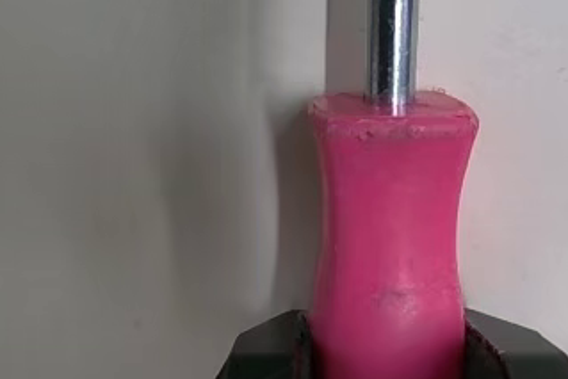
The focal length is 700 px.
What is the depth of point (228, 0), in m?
0.080
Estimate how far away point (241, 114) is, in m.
0.086
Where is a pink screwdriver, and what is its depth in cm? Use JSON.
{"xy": [394, 143], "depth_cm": 7.9}
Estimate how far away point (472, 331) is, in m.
0.088
